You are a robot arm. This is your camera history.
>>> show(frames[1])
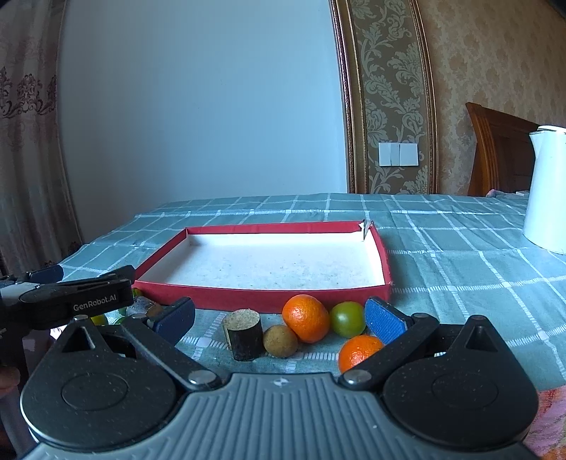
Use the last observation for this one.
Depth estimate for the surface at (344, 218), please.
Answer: 54.5 cm from the camera.
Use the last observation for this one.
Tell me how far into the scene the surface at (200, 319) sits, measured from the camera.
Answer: The depth is 27.2 cm.
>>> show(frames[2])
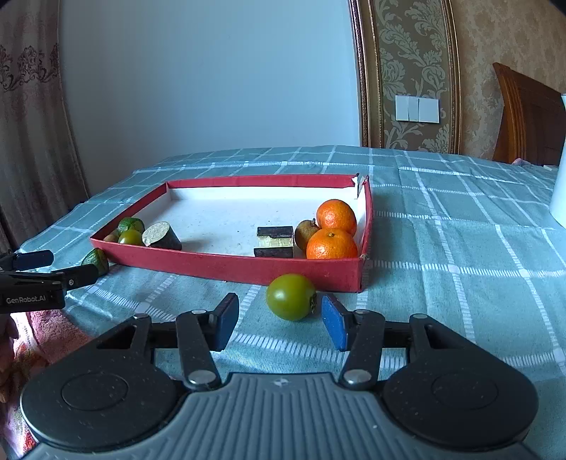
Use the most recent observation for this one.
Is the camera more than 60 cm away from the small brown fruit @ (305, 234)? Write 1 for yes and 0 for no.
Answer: 0
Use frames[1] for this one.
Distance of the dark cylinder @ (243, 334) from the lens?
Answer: It's 20.6 cm away.
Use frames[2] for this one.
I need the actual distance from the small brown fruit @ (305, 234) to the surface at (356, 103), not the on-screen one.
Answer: Somewhere around 76.5 cm.
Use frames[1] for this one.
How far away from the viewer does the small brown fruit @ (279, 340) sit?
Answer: It's about 20.7 cm away.
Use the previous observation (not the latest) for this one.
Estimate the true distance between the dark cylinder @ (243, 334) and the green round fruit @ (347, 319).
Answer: Around 9.0 cm, point to point.
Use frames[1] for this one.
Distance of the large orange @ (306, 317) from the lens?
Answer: Estimated at 21.2 cm.
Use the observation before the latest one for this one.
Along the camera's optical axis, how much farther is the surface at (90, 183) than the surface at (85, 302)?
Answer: Roughly 80.5 cm farther from the camera.
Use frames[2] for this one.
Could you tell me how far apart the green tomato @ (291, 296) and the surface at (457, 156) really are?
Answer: Roughly 61.0 cm in a straight line.
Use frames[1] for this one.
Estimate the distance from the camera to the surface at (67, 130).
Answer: The depth is 83.8 cm.
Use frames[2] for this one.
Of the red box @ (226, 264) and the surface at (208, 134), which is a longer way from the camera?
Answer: the surface at (208, 134)
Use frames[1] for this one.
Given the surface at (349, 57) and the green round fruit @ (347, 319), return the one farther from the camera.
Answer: The surface at (349, 57) is deeper.
